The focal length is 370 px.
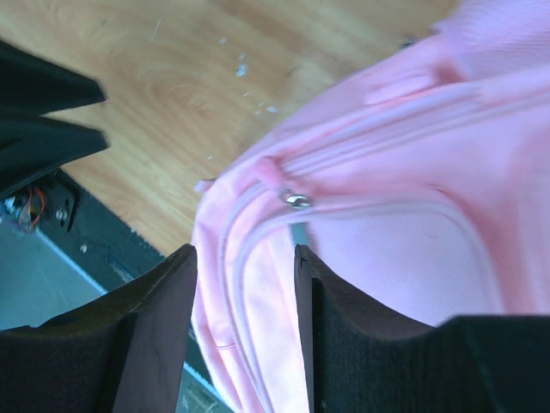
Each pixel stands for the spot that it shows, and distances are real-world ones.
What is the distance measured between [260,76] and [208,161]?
0.095 metres

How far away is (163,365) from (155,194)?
319 millimetres

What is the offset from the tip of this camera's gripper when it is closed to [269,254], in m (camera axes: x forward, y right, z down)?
(0.074, 0.009, 0.010)

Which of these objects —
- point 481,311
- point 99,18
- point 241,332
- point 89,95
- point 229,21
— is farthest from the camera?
point 99,18

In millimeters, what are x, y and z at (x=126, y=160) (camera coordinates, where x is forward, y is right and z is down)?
(392, -161, -50)

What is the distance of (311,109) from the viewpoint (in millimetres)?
232

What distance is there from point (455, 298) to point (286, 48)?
0.210 m

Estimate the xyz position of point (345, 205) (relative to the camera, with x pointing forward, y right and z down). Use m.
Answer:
(0.195, 0.037, -0.001)

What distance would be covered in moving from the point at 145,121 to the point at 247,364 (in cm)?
25.0

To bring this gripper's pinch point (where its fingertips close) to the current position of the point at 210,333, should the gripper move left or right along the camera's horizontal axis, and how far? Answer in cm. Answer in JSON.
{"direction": "left", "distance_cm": 4.0}

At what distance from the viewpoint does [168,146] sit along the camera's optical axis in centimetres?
36.3

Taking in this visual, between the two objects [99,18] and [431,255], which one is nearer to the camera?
[431,255]

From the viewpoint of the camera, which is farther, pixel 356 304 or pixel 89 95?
pixel 89 95

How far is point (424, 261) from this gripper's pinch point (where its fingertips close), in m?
0.094

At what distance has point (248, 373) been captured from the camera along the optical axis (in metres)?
0.281

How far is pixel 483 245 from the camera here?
17.3cm

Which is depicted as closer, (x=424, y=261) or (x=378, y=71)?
(x=424, y=261)

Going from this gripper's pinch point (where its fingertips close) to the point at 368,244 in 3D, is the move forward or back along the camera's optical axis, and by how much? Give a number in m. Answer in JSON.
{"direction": "forward", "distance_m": 0.046}

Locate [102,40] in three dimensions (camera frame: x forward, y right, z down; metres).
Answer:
(0.353, -0.170, -0.164)

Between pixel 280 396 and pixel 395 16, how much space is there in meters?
0.266

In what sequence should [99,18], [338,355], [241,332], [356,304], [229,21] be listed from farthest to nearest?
[99,18] > [229,21] > [241,332] > [356,304] > [338,355]

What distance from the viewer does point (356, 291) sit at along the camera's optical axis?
0.096 metres

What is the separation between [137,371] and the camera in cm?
7.3

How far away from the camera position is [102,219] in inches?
17.26

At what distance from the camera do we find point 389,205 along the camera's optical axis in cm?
18.5

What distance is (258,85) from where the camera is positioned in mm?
304

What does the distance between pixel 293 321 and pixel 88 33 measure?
0.340m
